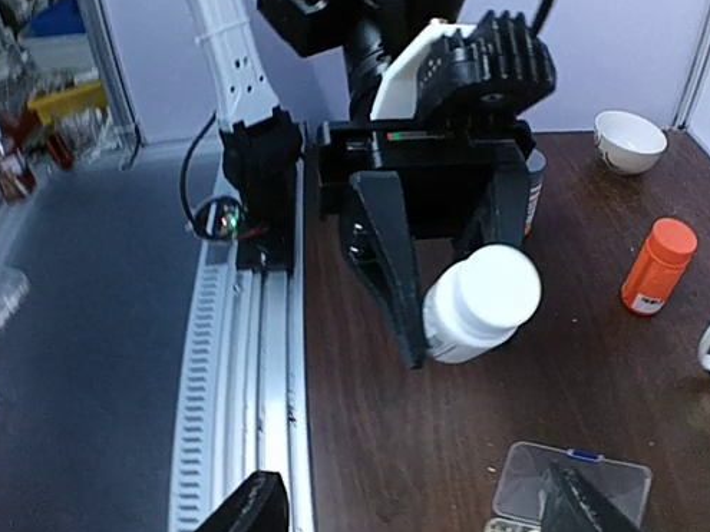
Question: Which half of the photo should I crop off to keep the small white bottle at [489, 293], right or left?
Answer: Left

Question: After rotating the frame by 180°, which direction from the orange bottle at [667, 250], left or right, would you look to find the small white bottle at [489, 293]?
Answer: Right

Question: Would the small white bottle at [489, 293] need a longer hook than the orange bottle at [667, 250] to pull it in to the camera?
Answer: No

